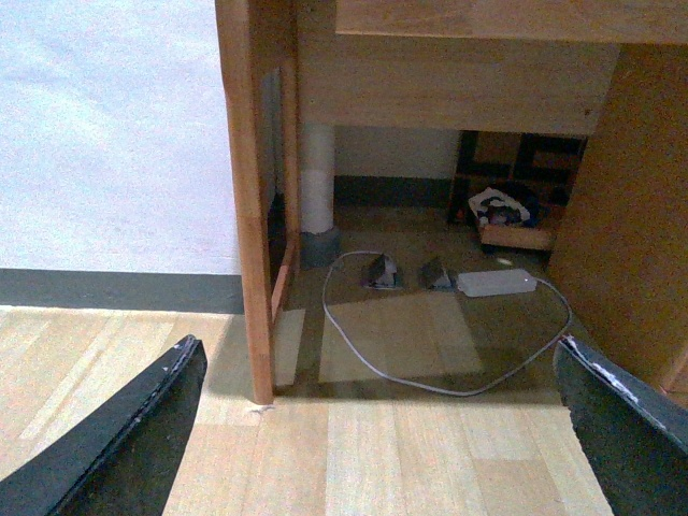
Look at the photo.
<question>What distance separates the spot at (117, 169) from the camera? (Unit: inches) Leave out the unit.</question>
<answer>33.9</answer>
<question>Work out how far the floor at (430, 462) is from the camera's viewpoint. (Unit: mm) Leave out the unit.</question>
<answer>677</answer>
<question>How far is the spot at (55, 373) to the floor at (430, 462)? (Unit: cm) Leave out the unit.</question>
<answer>71.6</answer>
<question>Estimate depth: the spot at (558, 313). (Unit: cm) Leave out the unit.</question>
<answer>101.8</answer>
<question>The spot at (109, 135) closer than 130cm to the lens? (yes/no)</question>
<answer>yes</answer>
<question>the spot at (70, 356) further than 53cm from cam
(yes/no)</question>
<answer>yes</answer>
